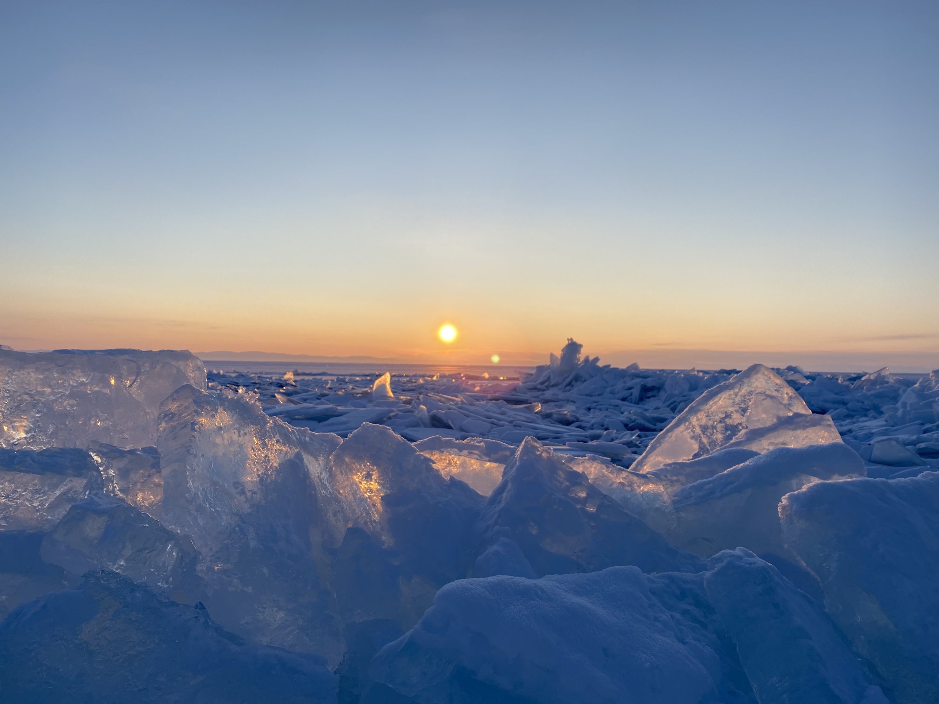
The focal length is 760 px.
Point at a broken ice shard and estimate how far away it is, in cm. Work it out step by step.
Location: (740, 421)
Edge pixels: (631, 467), (830, 419)
Size in the image = √((830 − 631)² + (467 − 419)²) = 205 px
Actual size ≈ 45.0 cm
Depth = focal length × actual size ÷ size in the image = 760 × 45.0 ÷ 205 = 166.8 cm
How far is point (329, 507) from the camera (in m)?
1.21
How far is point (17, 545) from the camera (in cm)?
107.4
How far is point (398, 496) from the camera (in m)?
1.24
